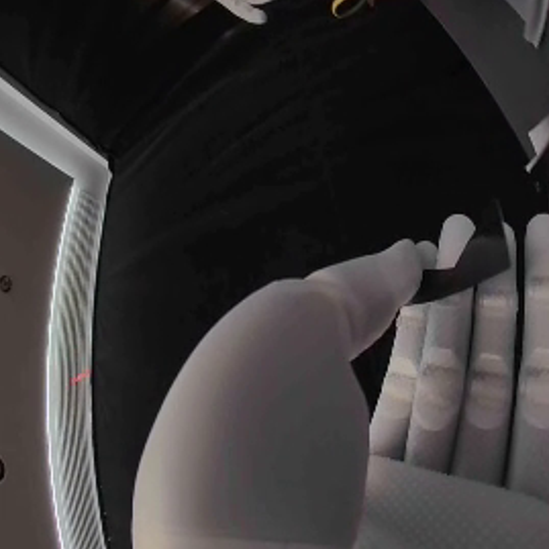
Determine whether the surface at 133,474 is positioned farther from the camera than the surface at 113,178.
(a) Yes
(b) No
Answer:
b
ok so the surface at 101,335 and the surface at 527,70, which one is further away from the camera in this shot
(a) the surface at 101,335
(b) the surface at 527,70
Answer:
a
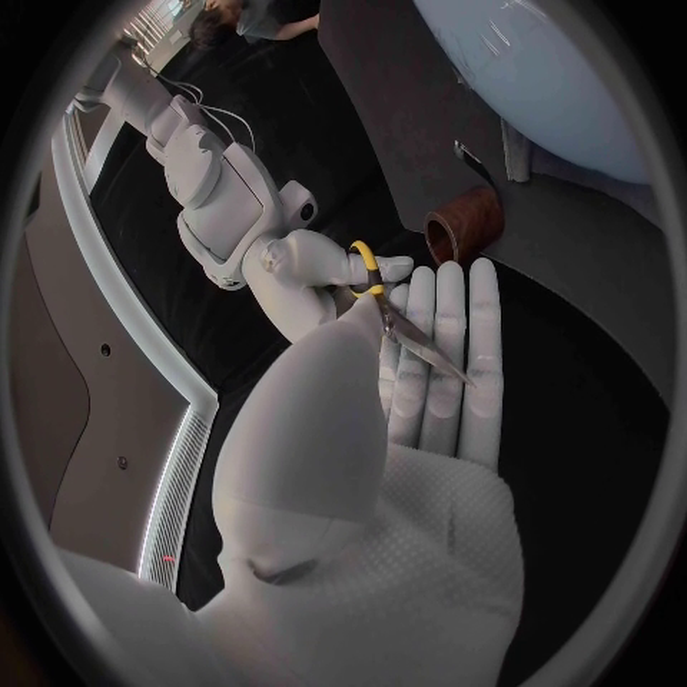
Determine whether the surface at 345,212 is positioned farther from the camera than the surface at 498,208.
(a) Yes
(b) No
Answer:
a
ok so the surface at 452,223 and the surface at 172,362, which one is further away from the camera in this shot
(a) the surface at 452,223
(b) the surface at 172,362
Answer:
b
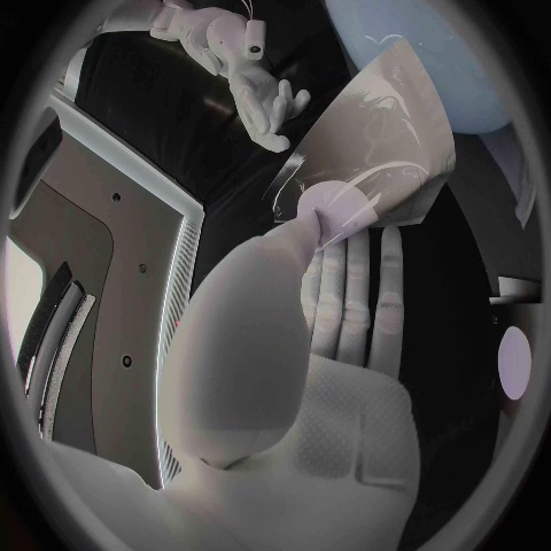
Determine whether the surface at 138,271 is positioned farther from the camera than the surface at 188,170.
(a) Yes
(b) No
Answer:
b
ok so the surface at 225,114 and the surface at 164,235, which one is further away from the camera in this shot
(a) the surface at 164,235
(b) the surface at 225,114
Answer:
a
